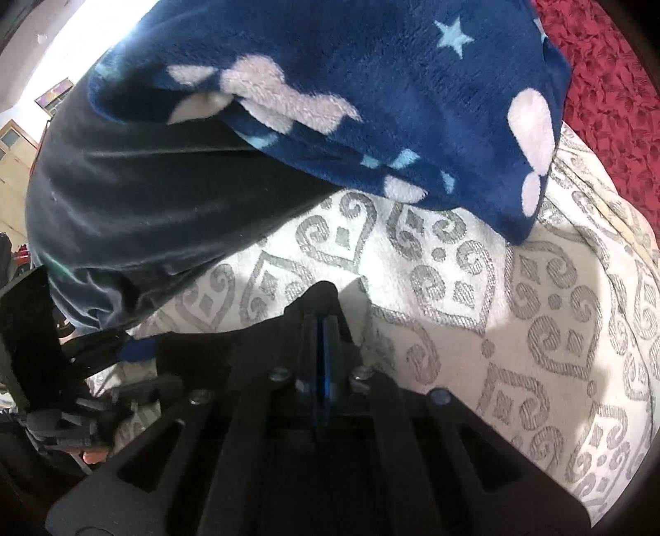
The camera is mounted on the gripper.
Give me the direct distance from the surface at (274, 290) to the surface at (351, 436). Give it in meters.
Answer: Approximately 0.128m.
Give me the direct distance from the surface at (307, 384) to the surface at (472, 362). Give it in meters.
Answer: Approximately 0.105m.
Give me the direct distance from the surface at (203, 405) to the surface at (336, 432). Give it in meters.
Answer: Approximately 0.044m.
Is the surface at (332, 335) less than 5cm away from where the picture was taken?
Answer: Nope
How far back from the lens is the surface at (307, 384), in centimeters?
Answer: The depth is 8.1cm.
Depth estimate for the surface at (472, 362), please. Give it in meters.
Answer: Roughly 0.124m from the viewpoint.
